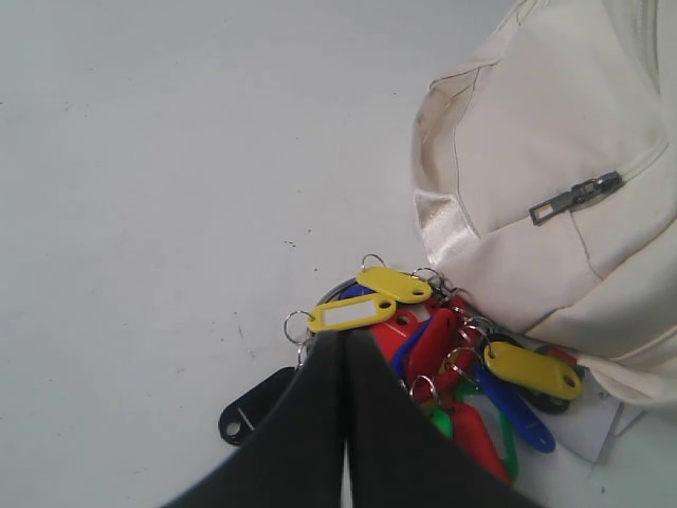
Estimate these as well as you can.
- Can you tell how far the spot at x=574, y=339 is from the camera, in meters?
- 0.233m
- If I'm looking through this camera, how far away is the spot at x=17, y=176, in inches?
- 14.5in
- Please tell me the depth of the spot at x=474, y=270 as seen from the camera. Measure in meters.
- 0.266m
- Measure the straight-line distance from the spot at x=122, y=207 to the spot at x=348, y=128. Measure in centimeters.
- 17.7cm
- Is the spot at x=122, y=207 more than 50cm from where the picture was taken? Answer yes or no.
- no
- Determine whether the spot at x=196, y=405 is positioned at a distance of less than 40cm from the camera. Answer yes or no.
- yes
